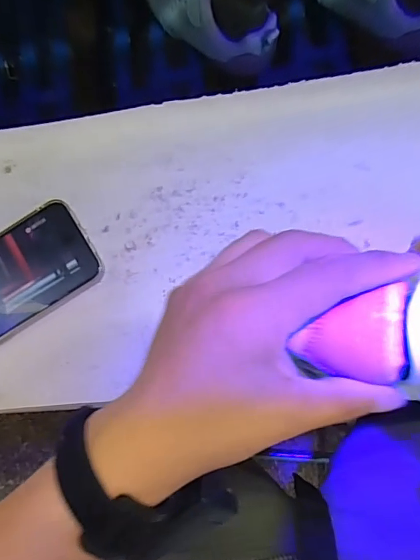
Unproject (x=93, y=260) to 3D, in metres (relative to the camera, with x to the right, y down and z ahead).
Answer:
(-0.099, -0.015, 0.382)

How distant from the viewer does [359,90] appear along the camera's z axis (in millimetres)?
411

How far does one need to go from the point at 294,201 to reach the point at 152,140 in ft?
0.431

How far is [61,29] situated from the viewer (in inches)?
20.61

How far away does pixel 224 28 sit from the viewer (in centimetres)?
45.4

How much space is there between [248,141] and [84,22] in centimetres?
26.7

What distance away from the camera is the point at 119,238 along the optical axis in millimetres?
392

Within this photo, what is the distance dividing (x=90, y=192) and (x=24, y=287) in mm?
101

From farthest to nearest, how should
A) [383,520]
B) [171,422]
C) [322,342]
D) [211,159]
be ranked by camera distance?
[383,520] > [211,159] > [322,342] > [171,422]

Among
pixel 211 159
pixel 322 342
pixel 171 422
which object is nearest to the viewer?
pixel 171 422

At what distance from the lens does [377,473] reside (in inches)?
20.40

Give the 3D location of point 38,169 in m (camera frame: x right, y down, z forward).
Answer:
(-0.153, -0.097, 0.410)

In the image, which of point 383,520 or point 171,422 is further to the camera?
point 383,520

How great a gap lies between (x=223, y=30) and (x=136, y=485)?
0.413 meters

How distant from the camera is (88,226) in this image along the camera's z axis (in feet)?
1.296

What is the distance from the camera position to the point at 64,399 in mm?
373

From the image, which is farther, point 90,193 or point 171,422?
point 90,193

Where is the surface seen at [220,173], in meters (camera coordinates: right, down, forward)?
(0.008, -0.088, 0.399)

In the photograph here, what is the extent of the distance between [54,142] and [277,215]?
205mm

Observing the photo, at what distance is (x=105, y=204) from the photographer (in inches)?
15.82

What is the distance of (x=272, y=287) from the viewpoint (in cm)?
19.7

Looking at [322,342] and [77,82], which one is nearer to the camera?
[322,342]

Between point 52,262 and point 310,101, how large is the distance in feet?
0.837
